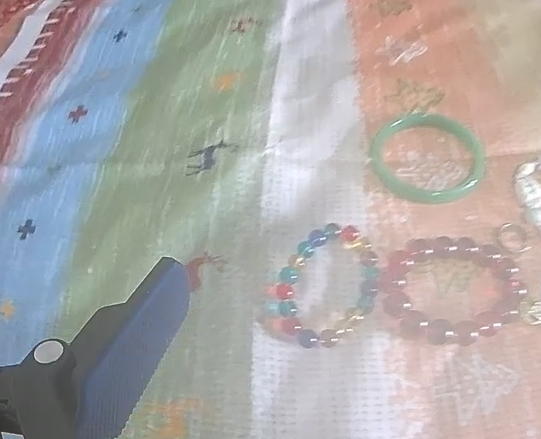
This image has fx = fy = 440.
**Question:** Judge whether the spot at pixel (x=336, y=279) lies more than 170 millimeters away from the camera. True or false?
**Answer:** True.

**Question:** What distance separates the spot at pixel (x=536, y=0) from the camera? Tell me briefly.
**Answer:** Approximately 352 millimeters.

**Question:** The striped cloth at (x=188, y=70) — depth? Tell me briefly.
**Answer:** That's 350 millimeters.

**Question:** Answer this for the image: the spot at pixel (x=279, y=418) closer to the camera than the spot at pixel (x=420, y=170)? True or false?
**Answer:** True.

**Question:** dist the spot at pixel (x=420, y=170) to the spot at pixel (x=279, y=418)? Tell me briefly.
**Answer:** About 172 millimeters.

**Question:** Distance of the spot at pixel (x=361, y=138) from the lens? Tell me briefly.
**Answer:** I'd say 284 millimeters.

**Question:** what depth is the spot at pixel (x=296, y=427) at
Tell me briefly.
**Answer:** It's roughly 188 millimeters from the lens.

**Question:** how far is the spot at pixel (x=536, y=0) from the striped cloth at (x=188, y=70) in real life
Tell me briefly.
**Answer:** That's roughly 360 millimeters.

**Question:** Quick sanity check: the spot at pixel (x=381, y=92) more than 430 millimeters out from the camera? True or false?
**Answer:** False.

